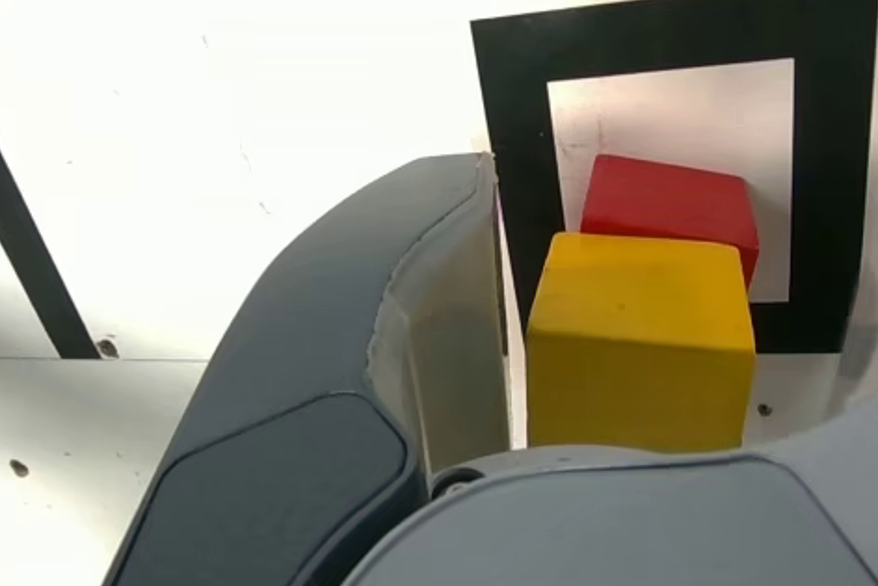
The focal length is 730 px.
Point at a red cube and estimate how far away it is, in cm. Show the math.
Pixel: (674, 199)
Edges: (589, 182), (758, 235)
Apparent size = sqrt((758 - 589)**2 + (235 - 182)**2) = 177 px
Physical size ~ 4.2 cm
Depth = focal length * physical size / apparent size = 730 * 4.2 / 177 = 17.3 cm
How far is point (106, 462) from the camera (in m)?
0.31
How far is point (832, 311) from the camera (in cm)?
20.4
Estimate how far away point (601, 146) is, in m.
0.20
